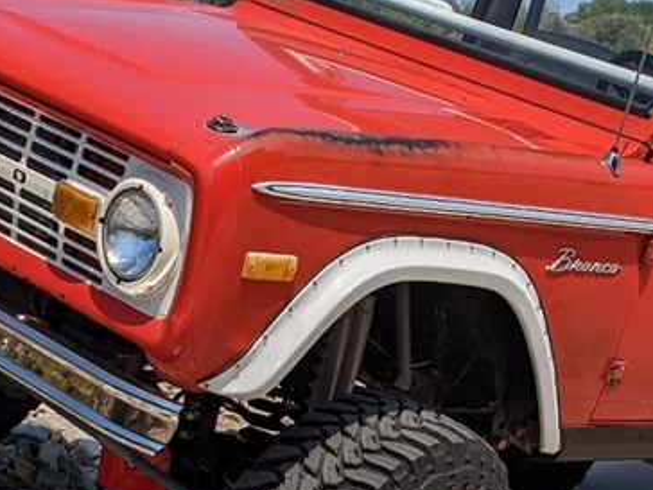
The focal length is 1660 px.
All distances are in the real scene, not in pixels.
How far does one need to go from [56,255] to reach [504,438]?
1305mm

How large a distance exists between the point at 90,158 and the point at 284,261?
1.62 feet

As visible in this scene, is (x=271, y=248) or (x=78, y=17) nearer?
(x=271, y=248)

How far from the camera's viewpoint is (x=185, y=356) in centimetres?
330

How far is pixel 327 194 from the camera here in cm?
335

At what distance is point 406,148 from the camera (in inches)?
139

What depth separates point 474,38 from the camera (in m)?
4.70

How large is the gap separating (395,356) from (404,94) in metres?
0.69

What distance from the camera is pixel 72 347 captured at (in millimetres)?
3573

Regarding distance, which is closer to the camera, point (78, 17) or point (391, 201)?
point (391, 201)

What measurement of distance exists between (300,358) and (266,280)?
0.70ft

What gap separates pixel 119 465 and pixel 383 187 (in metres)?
1.01

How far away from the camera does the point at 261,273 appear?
10.8 feet

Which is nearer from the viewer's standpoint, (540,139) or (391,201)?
(391,201)

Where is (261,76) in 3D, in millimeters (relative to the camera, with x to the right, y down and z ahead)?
(-154, -399, 3969)

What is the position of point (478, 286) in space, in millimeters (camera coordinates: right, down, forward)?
(339, 92, 3696)

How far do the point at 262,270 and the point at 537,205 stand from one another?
2.53 ft

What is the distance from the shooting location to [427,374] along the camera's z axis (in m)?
4.19

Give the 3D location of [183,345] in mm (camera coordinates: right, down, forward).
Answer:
(-280, 198, 3285)

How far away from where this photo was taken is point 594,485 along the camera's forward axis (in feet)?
21.2

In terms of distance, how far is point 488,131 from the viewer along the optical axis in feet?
13.2
